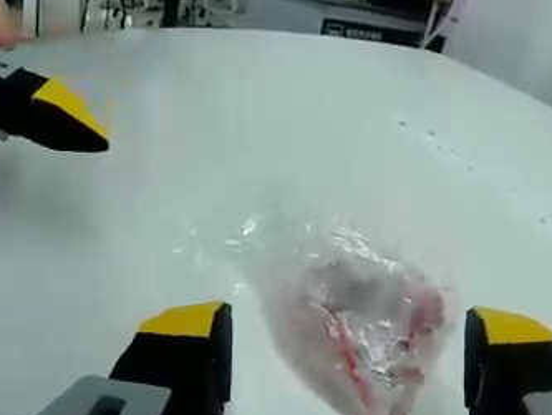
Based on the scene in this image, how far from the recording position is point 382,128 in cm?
35.1

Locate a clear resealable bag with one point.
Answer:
[360, 332]

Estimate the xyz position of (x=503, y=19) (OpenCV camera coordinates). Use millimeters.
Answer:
(1547, -1270, 1780)

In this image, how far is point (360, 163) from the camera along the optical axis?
28.1 centimetres

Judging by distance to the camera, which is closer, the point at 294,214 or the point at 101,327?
the point at 101,327

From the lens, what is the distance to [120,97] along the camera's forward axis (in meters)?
0.319

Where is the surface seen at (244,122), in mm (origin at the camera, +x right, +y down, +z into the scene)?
(-30, -77, 314)

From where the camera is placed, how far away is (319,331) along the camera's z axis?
149mm

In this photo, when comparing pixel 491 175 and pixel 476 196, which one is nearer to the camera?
pixel 476 196

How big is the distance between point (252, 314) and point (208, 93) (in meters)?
0.268

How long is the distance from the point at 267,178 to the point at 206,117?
0.353 feet

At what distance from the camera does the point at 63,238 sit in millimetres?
167

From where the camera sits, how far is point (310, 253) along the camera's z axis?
19.1cm

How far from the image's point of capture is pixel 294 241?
197 millimetres

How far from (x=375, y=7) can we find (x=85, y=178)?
91.31 inches

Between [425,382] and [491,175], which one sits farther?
[491,175]

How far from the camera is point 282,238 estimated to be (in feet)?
0.649

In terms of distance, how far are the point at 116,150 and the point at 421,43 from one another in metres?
2.615
